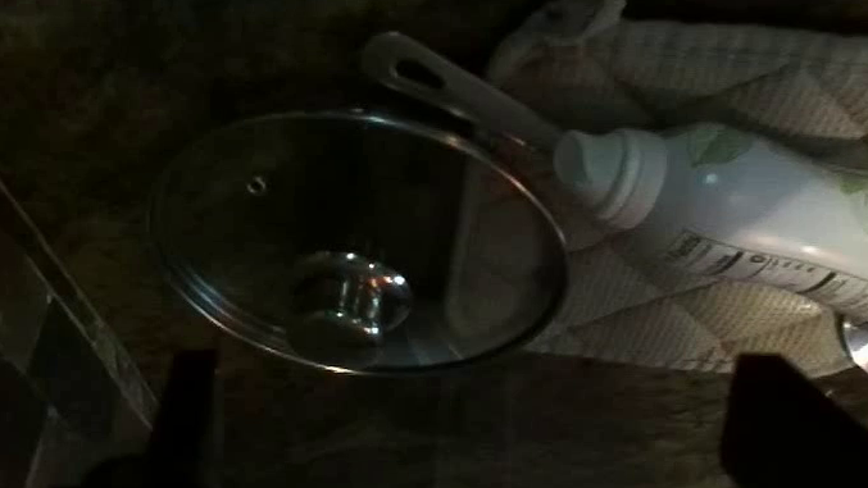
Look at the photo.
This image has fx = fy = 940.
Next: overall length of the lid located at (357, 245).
18.8 cm.
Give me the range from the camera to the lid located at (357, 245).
43.0 cm.
